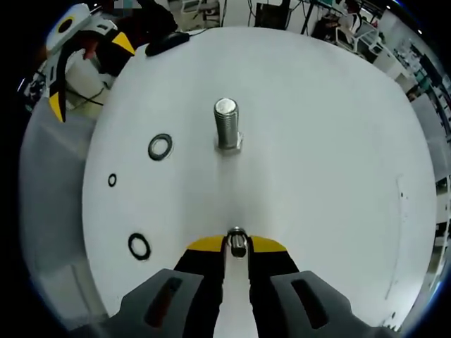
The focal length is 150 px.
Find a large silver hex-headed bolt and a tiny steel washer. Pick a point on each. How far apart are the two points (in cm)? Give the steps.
Large silver hex-headed bolt: pixel (227, 127), depth ~ 11.5 cm
Tiny steel washer: pixel (111, 179), depth ~ 15.6 cm
Offset in the image plane ~ 16.6 cm
Depth offset = 15.6 - 11.5 = 4.1 cm
Total distance = sqrt(offset in the image plane**2 + depth offset**2) = sqrt(16.6**2 + 4.1**2) = 17.1 cm
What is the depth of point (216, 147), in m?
0.16
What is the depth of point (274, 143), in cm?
16.3
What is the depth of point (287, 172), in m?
0.15
